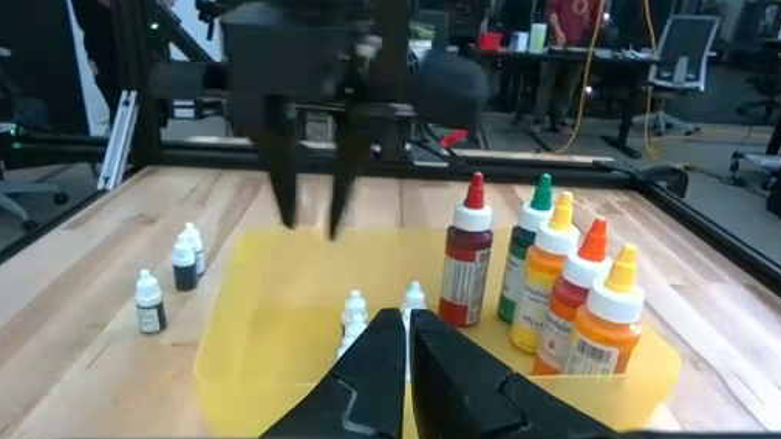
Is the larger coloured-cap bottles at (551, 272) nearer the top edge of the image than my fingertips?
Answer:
yes
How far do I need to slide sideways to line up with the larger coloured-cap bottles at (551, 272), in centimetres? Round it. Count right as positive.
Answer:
11
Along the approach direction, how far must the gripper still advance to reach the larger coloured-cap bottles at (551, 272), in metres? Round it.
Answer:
0.22
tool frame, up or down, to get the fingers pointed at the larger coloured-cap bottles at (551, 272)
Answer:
down
